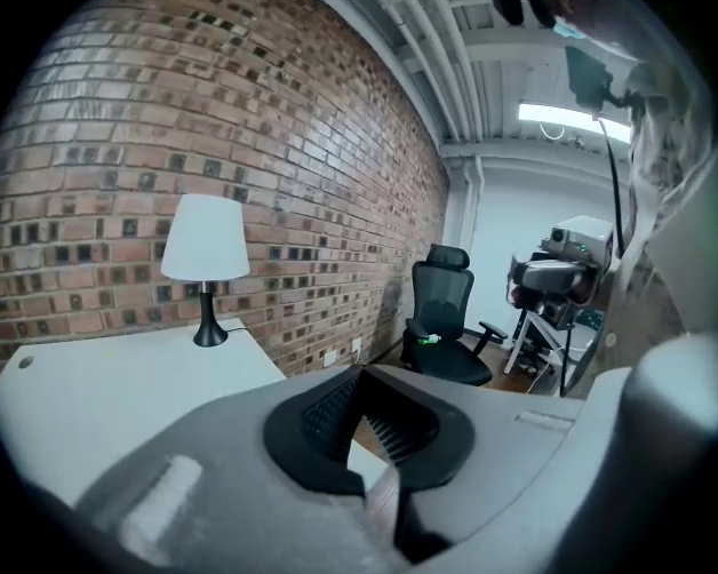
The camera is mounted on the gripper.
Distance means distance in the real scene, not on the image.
How much distance lies between the point at (292, 329) and the point at (220, 369), point to point? Round it. Use a full sentence.

The actual distance between the point at (292, 329) and the point at (220, 369) is close to 0.43 m.

Measure the lamp located at (205, 250) to the point at (281, 170), straight line. Round it. Use a full sentence.

The distance of the lamp located at (205, 250) from the point at (281, 170) is about 0.41 m.

Of the lamp located at (205, 250) and the point at (385, 128), which one is farther from the camera? Use a full sentence.

Checking the point at (385, 128) against the lamp located at (205, 250), the farther from the camera turns out to be the point at (385, 128).

What's the length of the vector from the point at (508, 212) to the point at (385, 128)? Round it. Use a full sentence.

The distance from the point at (508, 212) to the point at (385, 128) is 2.07 m.

Distance from camera to the point at (292, 329) minus distance to the point at (220, 369): what is it? Round it. Use a full sentence.

The extra depth of the point at (292, 329) over the point at (220, 369) is 0.43 m.

